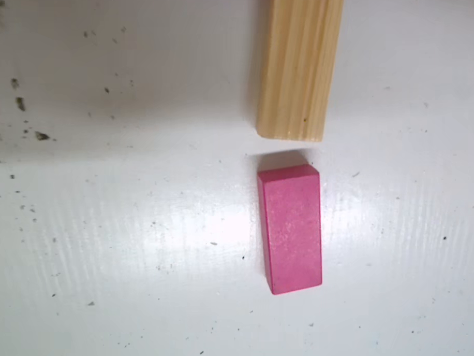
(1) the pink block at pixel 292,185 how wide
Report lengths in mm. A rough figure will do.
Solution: 29 millimeters
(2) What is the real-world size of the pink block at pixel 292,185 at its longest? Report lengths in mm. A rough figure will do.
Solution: 61 millimeters
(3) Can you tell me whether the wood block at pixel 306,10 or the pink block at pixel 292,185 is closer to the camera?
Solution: The wood block
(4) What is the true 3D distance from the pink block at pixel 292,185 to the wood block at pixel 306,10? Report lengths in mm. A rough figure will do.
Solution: 69 millimeters
